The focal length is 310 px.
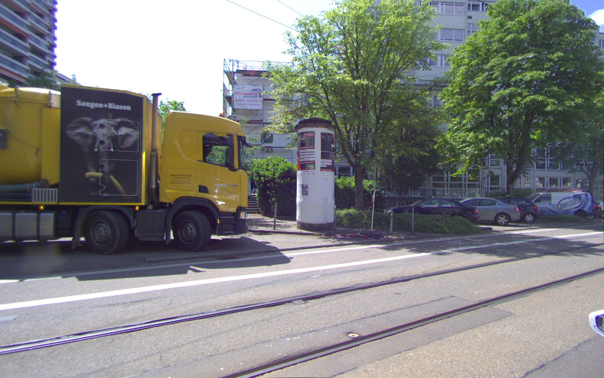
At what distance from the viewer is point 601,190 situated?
4927 centimetres

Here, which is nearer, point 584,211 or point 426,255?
point 426,255

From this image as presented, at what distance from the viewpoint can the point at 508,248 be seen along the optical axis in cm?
866

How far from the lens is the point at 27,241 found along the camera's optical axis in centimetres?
830

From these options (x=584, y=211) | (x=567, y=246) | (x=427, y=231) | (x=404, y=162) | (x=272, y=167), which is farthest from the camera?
(x=584, y=211)

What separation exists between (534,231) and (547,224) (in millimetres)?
4735

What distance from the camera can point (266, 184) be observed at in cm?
1831

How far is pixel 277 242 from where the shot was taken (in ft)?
30.4

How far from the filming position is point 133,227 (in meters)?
9.30

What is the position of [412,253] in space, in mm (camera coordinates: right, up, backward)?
(2732, -1500, -7797)

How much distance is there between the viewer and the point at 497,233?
12331 mm

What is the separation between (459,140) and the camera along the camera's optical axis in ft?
70.3

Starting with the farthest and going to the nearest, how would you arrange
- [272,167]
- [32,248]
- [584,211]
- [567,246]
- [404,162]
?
1. [584,211]
2. [404,162]
3. [272,167]
4. [567,246]
5. [32,248]

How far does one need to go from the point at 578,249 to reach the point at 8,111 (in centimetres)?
1479

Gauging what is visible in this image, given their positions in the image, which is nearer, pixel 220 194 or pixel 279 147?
pixel 220 194

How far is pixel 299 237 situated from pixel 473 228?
8171mm

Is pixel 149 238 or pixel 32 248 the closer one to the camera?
pixel 32 248

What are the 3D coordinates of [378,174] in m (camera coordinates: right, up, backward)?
(5.02, 1.06, -20.94)

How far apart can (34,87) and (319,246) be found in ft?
26.2

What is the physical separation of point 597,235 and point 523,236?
3176 millimetres

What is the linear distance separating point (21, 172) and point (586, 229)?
20.3 meters

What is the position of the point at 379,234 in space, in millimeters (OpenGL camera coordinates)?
(2670, -1459, -10945)

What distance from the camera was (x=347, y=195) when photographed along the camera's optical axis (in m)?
19.1
